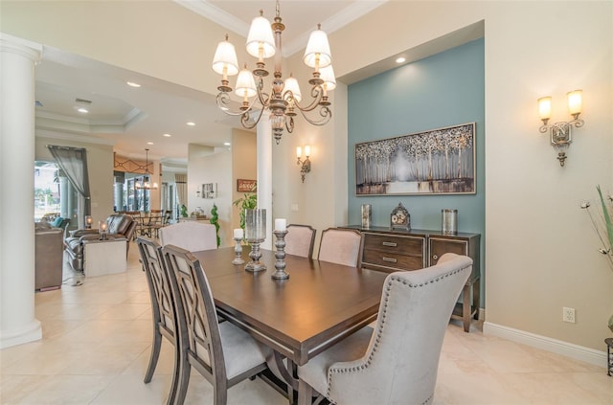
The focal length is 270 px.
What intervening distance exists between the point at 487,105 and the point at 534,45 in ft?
1.82

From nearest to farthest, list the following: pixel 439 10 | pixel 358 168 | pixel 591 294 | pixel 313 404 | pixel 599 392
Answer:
1. pixel 313 404
2. pixel 599 392
3. pixel 591 294
4. pixel 439 10
5. pixel 358 168

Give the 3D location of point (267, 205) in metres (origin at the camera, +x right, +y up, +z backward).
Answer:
(-0.61, -0.04, -4.28)

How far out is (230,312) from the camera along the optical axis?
1341mm

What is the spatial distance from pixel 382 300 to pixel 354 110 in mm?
3416

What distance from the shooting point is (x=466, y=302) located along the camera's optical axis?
8.43 feet

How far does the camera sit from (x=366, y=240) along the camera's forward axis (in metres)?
3.22

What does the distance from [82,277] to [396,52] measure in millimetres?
5846

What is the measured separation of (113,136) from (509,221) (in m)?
8.54

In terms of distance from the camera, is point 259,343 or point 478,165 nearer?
point 259,343

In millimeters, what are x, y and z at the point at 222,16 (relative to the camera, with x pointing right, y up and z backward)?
(-1064, 2359, -3473)

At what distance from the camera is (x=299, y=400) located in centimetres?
127

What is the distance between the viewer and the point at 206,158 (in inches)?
307

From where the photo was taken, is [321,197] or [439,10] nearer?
[439,10]

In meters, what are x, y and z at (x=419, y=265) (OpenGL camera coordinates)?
(1.14, -0.64, -2.77)

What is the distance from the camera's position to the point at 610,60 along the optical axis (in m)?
2.04

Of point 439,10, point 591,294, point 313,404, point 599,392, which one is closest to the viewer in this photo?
point 313,404

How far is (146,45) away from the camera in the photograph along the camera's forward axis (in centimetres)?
291

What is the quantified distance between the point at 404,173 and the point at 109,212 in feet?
26.5

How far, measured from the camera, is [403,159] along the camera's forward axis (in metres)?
3.38

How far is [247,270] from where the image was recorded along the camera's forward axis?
1.97 metres

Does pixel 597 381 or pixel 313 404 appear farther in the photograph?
pixel 597 381

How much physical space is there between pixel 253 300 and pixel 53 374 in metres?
1.83
